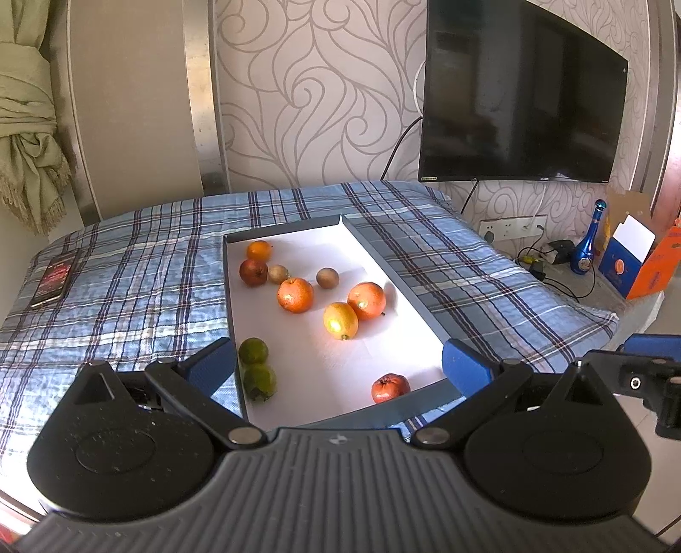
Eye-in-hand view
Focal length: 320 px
For a two-finger grasp, how wide is the lemon @ (x=341, y=320) in cm? Format: JSON -> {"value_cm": 3.4}
ok so the dark television @ (x=522, y=89) and the plaid-covered bench @ (x=127, y=277), which one is further away from the camera in this shot
Format: JSON -> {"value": "dark television"}
how far apart the blue bottle @ (x=590, y=240) and the red fruit @ (x=391, y=388)
Report lengths in cm. Format: JSON -> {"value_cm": 121.8}
How much distance separates the camera from the white tray @ (x=409, y=294) in cm? Format: JSON -> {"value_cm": 31.7}
